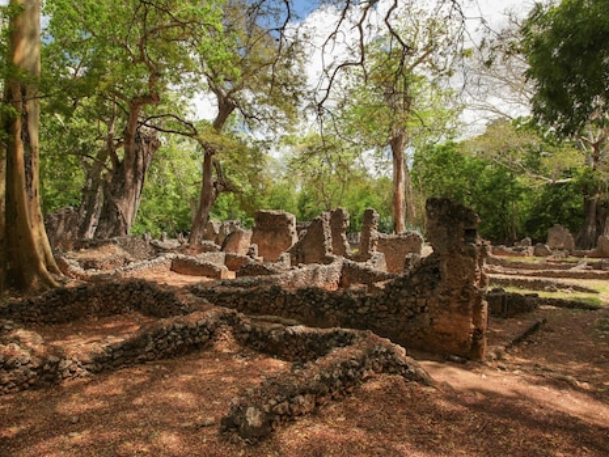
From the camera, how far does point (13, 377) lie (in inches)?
197

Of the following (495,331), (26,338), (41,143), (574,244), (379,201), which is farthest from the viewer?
(379,201)

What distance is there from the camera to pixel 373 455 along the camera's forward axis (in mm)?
4012

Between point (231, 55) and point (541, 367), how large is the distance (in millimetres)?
13060

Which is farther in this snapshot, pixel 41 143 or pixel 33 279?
pixel 41 143

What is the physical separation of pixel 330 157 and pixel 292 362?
3517 millimetres

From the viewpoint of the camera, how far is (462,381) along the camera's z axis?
6.67 metres

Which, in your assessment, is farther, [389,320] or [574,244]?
[574,244]

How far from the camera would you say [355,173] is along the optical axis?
8.01 meters

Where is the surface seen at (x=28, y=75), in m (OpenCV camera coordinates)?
(-4.72, -2.62, 6.50)

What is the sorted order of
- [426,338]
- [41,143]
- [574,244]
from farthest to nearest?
[574,244], [41,143], [426,338]

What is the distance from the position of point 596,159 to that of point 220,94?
2590cm

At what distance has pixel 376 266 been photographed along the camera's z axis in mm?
17735

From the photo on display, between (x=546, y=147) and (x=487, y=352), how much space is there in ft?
108

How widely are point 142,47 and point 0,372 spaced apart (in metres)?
11.9

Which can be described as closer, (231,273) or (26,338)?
(26,338)

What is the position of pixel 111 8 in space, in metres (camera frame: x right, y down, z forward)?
(-6.87, -7.85, 13.87)

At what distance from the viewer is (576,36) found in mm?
8456

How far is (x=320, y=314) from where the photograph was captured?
908 cm

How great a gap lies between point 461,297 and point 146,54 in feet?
42.5

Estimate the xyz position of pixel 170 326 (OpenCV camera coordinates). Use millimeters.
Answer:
(-2287, 1676, 6745)

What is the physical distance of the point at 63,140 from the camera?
18138mm

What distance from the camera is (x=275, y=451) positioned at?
3941 mm
